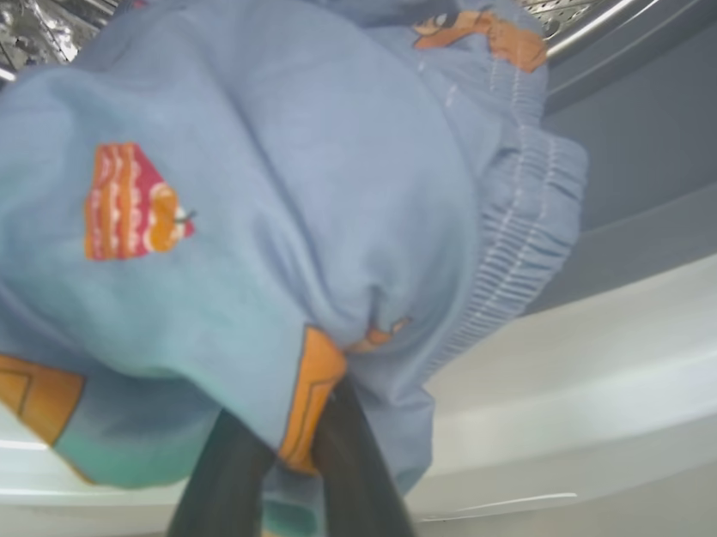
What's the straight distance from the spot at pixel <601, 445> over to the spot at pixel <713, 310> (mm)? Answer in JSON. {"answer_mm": 59}
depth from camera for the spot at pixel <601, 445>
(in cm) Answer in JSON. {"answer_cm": 15.8}
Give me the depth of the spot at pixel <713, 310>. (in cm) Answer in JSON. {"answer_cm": 13.1}
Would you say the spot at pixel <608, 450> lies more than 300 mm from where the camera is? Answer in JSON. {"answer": false}
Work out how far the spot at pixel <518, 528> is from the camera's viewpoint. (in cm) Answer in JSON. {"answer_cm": 37.8}
